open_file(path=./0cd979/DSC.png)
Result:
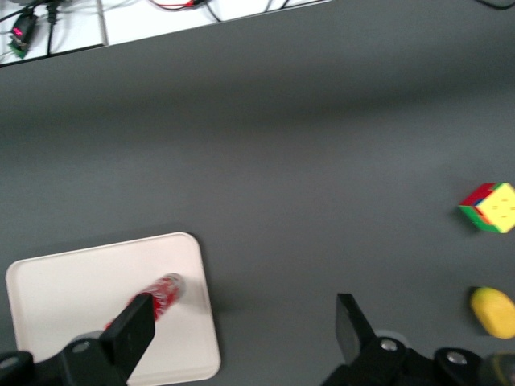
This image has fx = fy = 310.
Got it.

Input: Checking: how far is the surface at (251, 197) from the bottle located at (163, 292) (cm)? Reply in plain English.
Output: That's roughly 21.0 cm.
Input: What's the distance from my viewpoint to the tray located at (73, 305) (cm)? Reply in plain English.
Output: Close to 56.9 cm.
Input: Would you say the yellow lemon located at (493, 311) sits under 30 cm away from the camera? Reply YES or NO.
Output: NO
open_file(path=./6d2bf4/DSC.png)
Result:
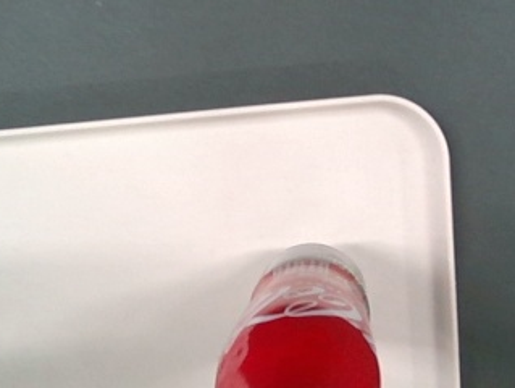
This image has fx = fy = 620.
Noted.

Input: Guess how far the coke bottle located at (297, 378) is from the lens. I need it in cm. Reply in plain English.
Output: Depth: 16.3 cm.
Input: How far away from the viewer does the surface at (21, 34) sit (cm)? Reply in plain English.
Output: Its depth is about 33.4 cm.
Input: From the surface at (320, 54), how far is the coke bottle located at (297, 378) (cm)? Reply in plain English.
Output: My estimate is 19.8 cm.
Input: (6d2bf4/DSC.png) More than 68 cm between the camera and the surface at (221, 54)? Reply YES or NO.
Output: NO
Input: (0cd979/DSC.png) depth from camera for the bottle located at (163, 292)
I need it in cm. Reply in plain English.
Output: The camera is 48.1 cm from the bottle located at (163, 292).
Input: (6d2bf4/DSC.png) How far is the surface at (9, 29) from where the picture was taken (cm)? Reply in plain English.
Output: The depth is 33.5 cm.
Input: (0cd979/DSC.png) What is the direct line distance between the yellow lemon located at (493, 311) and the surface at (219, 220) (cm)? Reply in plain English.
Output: My estimate is 46.0 cm.
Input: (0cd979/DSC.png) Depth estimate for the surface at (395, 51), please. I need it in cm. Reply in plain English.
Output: Estimated at 52.9 cm.
